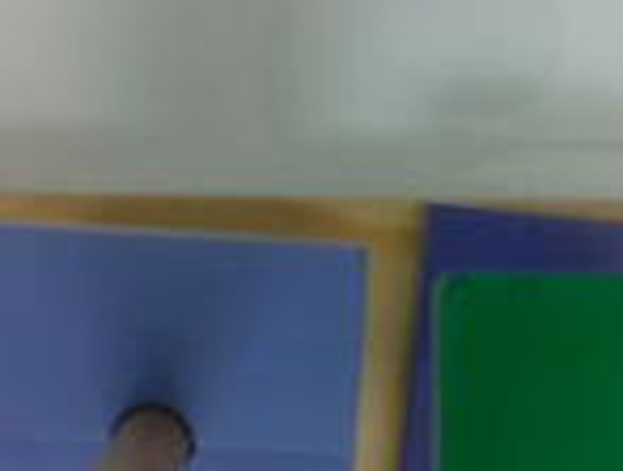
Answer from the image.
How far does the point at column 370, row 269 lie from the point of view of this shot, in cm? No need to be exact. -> 31
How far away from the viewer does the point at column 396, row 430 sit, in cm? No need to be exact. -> 31
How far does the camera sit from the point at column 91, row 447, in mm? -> 244
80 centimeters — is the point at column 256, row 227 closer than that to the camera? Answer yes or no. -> yes
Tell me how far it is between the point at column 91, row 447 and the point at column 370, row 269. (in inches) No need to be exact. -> 4
